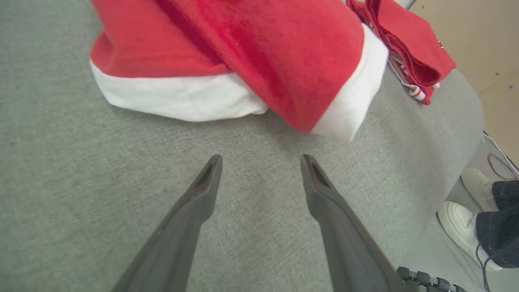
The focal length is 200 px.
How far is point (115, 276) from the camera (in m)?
0.090
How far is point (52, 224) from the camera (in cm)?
9.0
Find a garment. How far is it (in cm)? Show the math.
Position in the image: (243, 53)
Edges: (91, 63), (384, 70)
Size in pixels = √((384 − 91)² + (70 − 63)²) = 293 px
Physical size ≈ 16.4 cm
Depth = focal length × physical size ÷ size in pixels = 200 × 16.4 ÷ 293 = 11.2 cm
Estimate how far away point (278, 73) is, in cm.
10.9
